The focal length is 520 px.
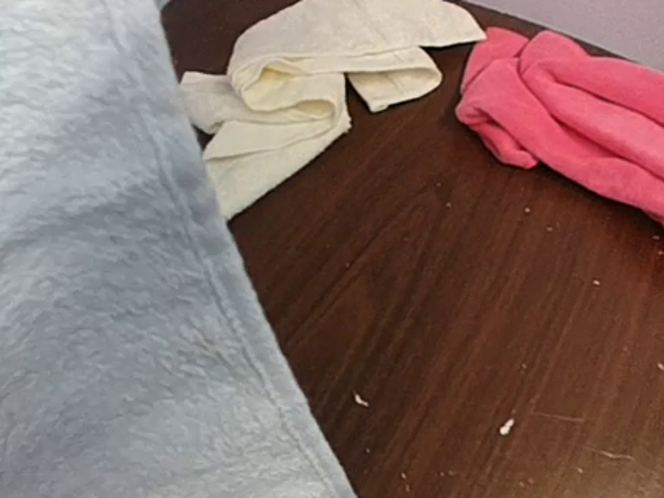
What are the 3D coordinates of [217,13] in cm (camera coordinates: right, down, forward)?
(-11.0, -23.3, 46.9)

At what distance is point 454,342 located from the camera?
24.3cm

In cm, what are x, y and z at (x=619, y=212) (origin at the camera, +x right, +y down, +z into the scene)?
(17.8, -2.6, 28.9)

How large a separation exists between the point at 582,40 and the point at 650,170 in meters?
0.23

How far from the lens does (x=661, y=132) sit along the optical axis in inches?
11.37

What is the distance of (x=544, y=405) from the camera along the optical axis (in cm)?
22.0

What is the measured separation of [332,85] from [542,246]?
0.523 feet

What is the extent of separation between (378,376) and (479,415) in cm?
5.0

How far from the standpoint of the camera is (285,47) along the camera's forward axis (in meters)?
0.36

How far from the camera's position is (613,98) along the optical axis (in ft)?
1.01

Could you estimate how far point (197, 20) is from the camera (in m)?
0.46

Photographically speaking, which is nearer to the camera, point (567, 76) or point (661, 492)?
point (661, 492)

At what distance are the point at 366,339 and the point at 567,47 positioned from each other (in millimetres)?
277

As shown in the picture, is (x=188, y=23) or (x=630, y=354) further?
(x=188, y=23)

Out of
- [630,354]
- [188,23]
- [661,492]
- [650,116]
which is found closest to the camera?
[661,492]

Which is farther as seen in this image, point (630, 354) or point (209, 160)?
point (209, 160)

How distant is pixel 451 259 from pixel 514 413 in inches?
3.55

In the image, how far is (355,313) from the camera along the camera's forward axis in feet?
0.84

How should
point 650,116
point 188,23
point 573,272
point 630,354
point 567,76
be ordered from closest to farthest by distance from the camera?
point 630,354, point 573,272, point 650,116, point 567,76, point 188,23

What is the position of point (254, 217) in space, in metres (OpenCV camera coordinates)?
(-0.045, -0.019, 0.300)

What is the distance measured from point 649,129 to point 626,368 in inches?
6.33

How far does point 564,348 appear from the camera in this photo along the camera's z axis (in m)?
0.24

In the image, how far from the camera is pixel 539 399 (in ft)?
0.73
